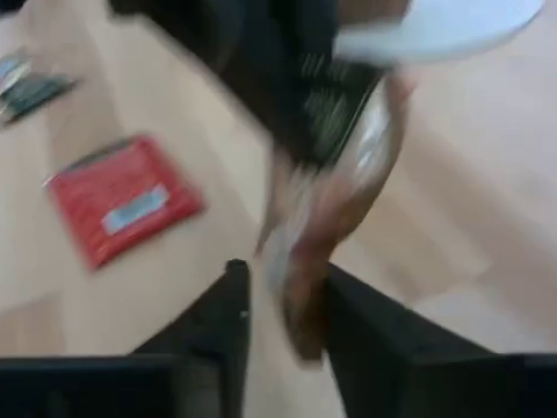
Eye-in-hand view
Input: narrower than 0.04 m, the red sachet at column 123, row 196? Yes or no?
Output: No.
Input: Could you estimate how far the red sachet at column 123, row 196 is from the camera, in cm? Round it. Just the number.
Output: 20
